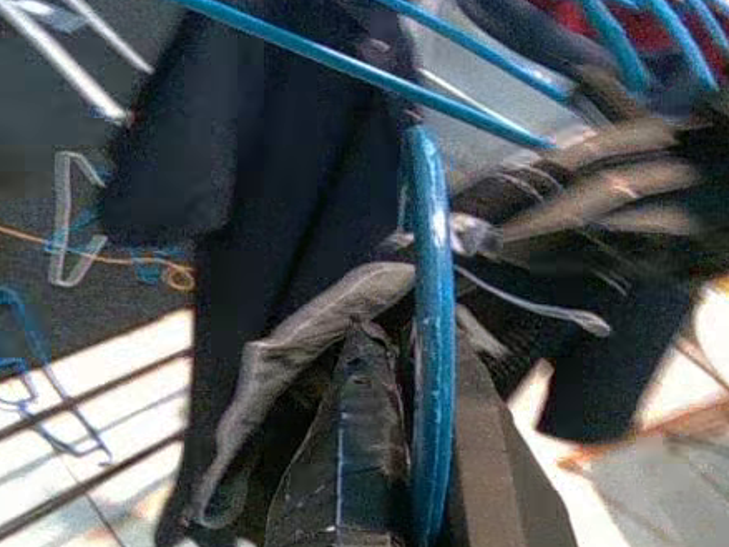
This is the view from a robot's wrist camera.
pixel of the blue bar	(432,346)
the spot at pixel (445,323) camera depth	0.063 m
farther target (the spot at pixel (97,439), the spot at pixel (412,537))	the spot at pixel (97,439)
